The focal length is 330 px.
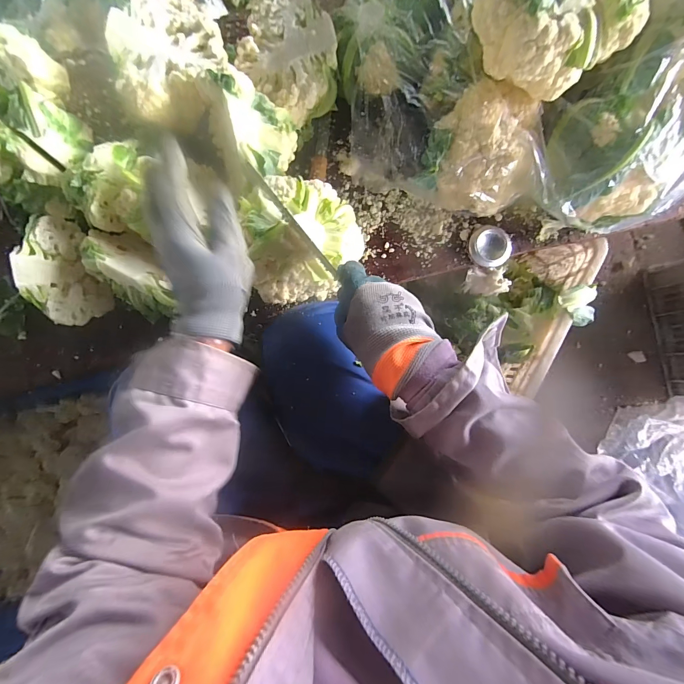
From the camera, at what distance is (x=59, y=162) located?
419 millimetres

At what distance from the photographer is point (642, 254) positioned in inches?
34.22

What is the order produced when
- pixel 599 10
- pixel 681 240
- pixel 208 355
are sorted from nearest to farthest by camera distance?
pixel 208 355 → pixel 599 10 → pixel 681 240

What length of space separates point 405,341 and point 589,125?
38.0 centimetres

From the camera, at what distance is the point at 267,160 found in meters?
0.427

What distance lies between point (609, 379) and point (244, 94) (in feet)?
3.241

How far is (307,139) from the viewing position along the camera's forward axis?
507 millimetres

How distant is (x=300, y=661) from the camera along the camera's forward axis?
0.164 m

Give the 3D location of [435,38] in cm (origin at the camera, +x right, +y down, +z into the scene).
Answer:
(11.5, -37.4, 40.5)

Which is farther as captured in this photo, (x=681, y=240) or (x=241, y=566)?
(x=681, y=240)

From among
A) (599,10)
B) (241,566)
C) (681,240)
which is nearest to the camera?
(241,566)

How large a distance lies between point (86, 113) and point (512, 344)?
790 millimetres

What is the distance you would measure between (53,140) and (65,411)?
43.9 centimetres

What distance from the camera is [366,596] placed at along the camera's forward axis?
184 mm

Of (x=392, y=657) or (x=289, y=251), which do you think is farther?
(x=289, y=251)

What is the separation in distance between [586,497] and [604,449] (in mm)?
575

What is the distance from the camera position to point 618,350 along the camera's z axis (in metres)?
0.842

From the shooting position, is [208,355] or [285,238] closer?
[208,355]

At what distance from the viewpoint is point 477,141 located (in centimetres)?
41.1

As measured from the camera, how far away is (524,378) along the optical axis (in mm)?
552

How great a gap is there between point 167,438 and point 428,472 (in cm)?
25.9

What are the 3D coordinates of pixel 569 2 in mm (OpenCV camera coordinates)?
(220, -329, 319)

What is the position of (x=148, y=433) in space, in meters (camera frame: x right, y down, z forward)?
(-0.151, 0.072, 0.257)
